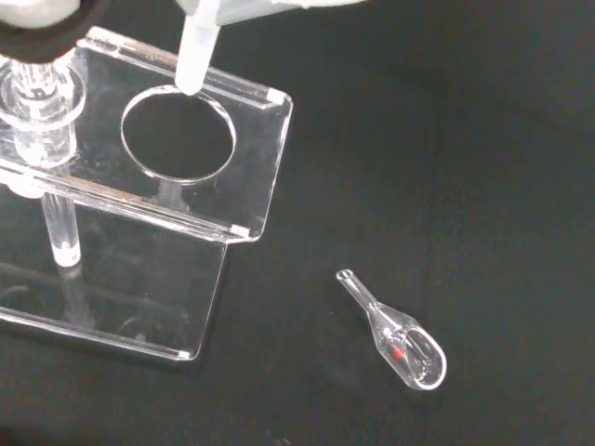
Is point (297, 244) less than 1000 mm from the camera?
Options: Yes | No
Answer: Yes
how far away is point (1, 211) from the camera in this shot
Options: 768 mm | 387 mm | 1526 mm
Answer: 387 mm
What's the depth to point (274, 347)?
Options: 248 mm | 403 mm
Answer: 403 mm
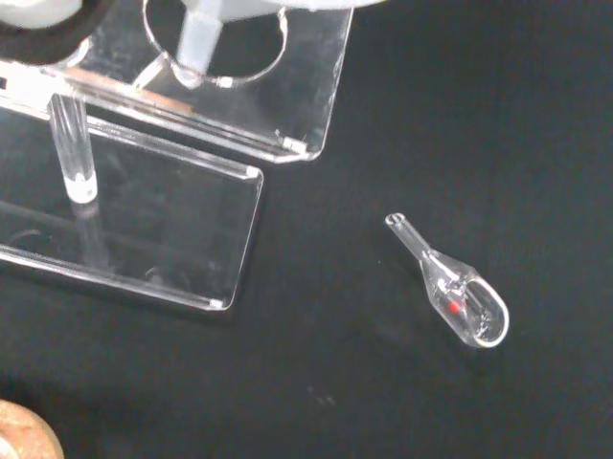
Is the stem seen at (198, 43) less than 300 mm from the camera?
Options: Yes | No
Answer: Yes
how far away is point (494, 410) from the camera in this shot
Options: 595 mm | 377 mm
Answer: 377 mm
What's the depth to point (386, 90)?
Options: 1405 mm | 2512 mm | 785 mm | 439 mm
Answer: 439 mm
